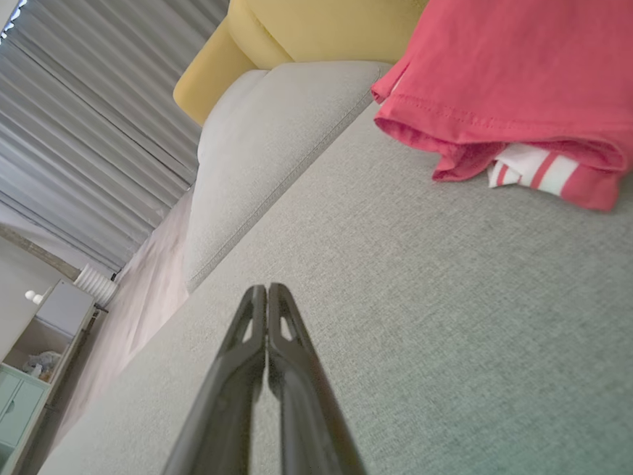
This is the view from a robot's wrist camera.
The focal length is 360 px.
(1) nearer the camera? the pale cabinet at (3, 396) or the surface at (66, 191)
Solution: the pale cabinet at (3, 396)
(2) Depth of the surface at (29, 299) from the viewer? (Unit: cm) Write numbers in words.
Solution: two hundred fifty-eight centimetres
(3) Need to know if the surface at (372, 256) is further from the camera than the surface at (157, 180).
Solution: no
(4) What's the 3D distance the surface at (11, 3) to the pale cabinet at (3, 396)? (Unit: cm) Write numbers in words.
Solution: three hundred five centimetres
(5) The surface at (542, 444) is less than 8 centimetres from camera, true?
Solution: no
(6) Which is closer to the camera if you compare the surface at (402, 158) and the surface at (11, 3)?
Solution: the surface at (402, 158)
